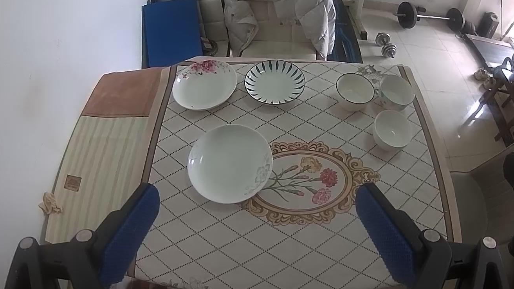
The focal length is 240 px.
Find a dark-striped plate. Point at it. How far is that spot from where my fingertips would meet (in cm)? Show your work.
Where the fingertips would meet: at (255, 177), depth ≈ 13.1 cm
Dark-striped plate: at (275, 82), depth ≈ 73.0 cm
Forward = object depth − fingertip depth = 73.0 − 13.1 = 59.9 cm
Right of the fingertips ≈ 5.8 cm
Down from the fingertips ≈ -13.4 cm
Distance = √(forward² + right² + down²) = √(59.9² + 5.8² + (-13.4)²) = 61.7 cm
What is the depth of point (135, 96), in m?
0.75
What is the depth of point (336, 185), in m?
0.53
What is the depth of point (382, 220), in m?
0.09
